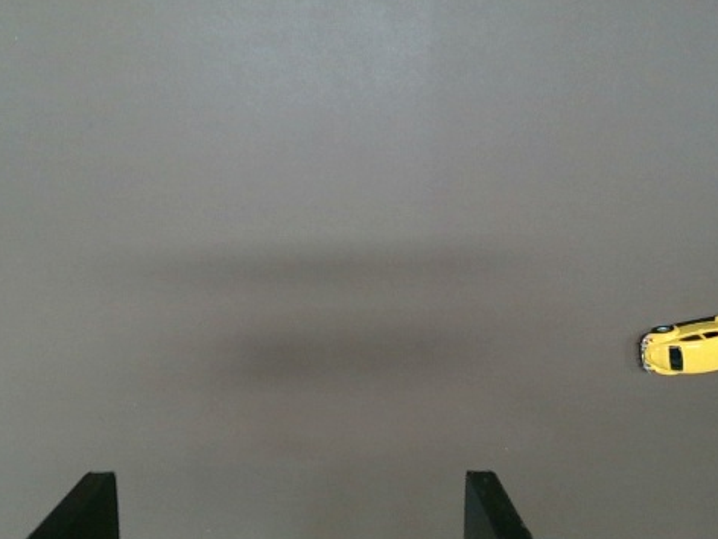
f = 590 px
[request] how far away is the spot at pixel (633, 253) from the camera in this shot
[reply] 58.2 cm.
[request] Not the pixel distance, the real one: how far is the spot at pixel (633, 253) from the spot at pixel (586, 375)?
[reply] approx 13.1 cm
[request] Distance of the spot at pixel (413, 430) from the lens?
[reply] The depth is 61.8 cm.
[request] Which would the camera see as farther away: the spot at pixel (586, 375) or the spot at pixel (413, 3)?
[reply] The spot at pixel (586, 375) is more distant.
